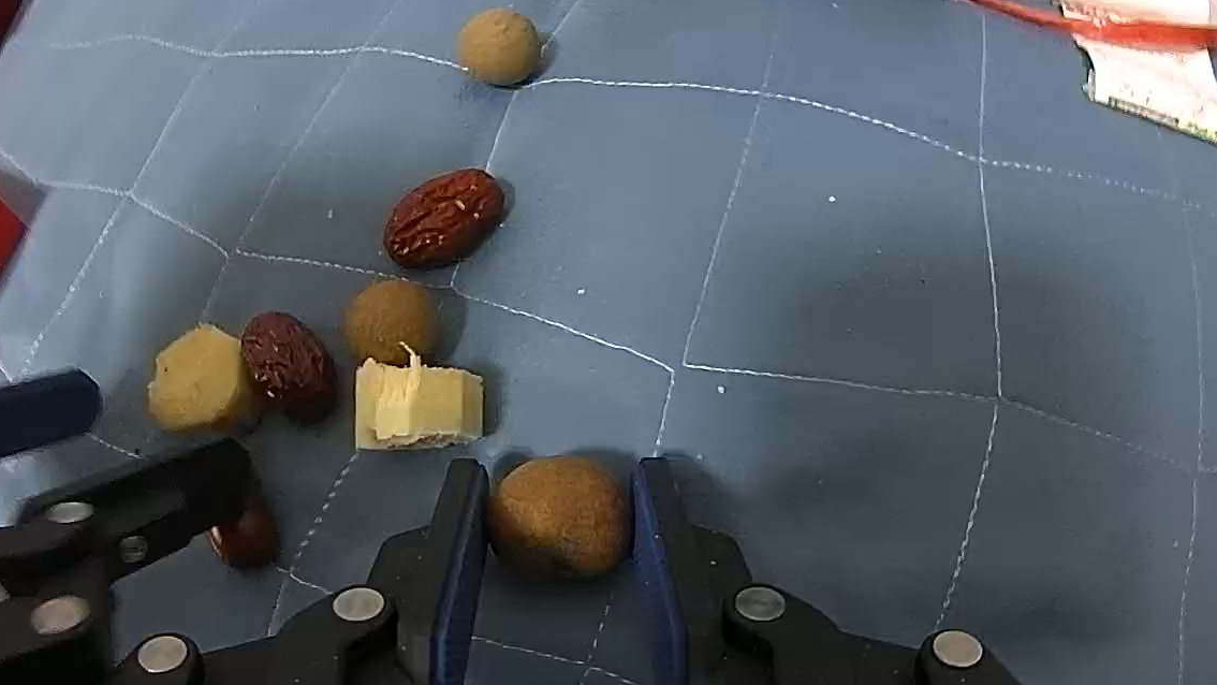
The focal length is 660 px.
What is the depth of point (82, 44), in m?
0.252
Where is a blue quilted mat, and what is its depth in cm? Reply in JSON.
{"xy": [910, 302], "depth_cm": 13.0}
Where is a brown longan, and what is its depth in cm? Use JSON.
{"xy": [558, 516], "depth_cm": 11.2}
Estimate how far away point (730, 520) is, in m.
0.119
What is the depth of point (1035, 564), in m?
0.099
